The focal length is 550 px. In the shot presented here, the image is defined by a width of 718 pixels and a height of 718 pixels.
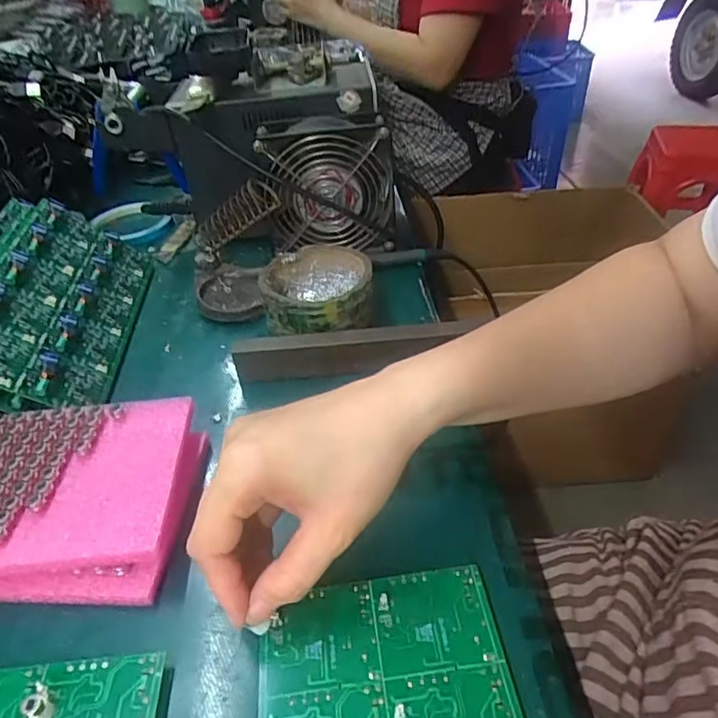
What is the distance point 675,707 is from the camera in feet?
0.94

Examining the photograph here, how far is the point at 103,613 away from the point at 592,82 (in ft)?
9.35

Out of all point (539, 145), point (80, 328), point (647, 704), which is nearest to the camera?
point (647, 704)

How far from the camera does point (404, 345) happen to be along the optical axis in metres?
0.40

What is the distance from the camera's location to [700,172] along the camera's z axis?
148.3cm

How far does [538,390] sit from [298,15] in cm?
91.4

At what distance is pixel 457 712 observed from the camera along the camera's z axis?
22.8 cm

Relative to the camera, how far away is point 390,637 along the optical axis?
0.25 meters

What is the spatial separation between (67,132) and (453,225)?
2.379 ft

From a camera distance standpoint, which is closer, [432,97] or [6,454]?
[6,454]

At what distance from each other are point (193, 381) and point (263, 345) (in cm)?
6.3

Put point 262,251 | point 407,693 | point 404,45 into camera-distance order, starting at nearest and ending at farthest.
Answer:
point 407,693
point 262,251
point 404,45

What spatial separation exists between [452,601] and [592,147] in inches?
101.04

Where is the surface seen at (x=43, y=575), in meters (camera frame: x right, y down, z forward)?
(-0.162, 0.111, 0.281)

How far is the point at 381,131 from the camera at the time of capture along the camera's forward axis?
1.543 ft

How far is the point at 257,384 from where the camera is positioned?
41.2 centimetres

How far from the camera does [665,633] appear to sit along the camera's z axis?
0.33 metres

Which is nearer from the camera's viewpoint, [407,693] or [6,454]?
[407,693]

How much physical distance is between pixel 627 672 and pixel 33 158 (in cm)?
68.4

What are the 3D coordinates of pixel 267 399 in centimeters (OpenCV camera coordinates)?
(-7.0, 3.1, 42.0)

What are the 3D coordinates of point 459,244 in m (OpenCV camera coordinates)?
(0.208, -0.237, 1.135)

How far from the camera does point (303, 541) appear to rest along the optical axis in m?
0.24

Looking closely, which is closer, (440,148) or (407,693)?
(407,693)
